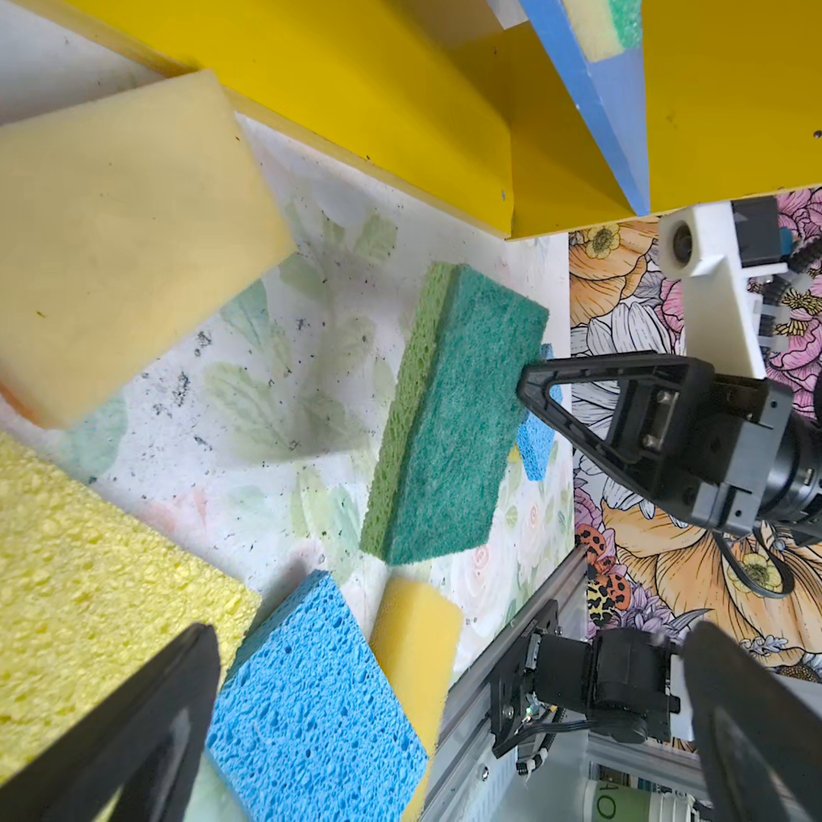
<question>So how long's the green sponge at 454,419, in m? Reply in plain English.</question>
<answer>From one end to the other, the green sponge at 454,419 is roughly 0.115 m.</answer>
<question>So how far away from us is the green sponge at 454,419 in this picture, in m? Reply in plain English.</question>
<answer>Measured from the camera, the green sponge at 454,419 is 0.200 m away.</answer>
